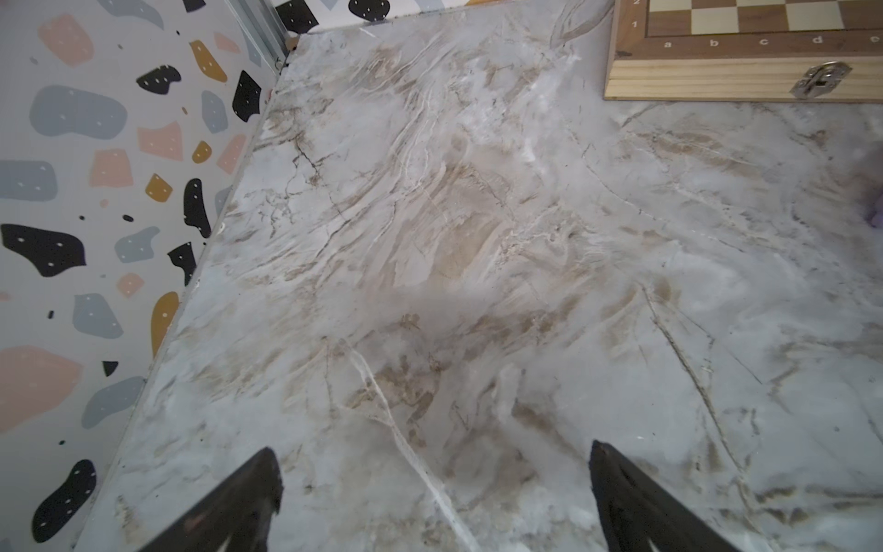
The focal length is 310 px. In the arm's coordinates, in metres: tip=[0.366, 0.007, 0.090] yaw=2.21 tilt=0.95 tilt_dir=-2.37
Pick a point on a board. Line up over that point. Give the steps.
Board: at (688, 48)
Where the gripper would land: (464, 459)
Offset right in the picture ≈ 0.162 m
Offset up in the picture ≈ 0.222 m
Picture right, in the arm's axes = (cos(yaw), sin(yaw)) = (cos(2.21), sin(2.21)) = (-0.597, 0.803)
Picture up, in the arm's axes = (-sin(yaw), cos(yaw)) = (-0.803, -0.597)
Move = offset right * picture right + offset up * picture up = 0.162 * (-0.597, 0.803) + 0.222 * (-0.803, -0.597) = (-0.275, -0.002) m
Goal = tip + move = (0.366, 0.007) + (-0.275, -0.002) = (0.091, 0.005) m
Distance to move = sqrt((-0.275)^2 + (-0.002)^2) = 0.275 m
Lined up before moving (within 0.02 m)? 0.275 >= 0.02, so no
